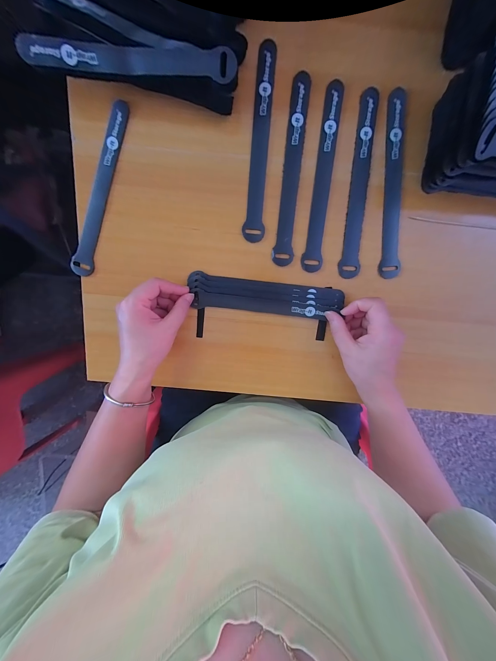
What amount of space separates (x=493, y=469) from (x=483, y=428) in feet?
1.083

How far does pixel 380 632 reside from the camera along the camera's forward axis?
0.422 ft

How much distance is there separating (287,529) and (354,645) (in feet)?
0.192

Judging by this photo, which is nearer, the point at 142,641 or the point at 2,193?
the point at 142,641

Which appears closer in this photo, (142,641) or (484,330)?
(142,641)

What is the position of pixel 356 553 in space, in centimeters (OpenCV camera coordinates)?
(7.3, 15.0, 15.1)

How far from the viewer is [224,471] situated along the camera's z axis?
7.24 inches

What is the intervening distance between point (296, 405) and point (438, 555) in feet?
0.728

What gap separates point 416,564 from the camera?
0.150 m

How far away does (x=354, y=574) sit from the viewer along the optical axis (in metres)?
0.146

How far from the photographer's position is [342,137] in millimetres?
261

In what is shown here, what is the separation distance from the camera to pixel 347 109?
25.7 centimetres

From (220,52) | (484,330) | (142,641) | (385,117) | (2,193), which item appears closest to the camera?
(142,641)

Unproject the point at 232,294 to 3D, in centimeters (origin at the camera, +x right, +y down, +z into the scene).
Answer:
(-2.0, -4.8, 29.5)

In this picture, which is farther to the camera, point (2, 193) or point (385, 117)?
point (2, 193)

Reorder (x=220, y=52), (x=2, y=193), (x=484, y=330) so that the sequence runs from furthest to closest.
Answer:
(x=2, y=193) → (x=484, y=330) → (x=220, y=52)

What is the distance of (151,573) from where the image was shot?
0.146 metres

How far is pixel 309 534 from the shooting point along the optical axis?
0.537 feet

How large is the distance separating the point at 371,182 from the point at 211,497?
1.206ft

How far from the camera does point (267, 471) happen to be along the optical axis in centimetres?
18.8

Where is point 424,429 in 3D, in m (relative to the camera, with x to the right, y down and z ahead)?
(0.769, 0.430, 0.975)

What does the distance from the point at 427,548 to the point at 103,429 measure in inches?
12.14

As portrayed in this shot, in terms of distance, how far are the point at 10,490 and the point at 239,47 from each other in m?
1.768
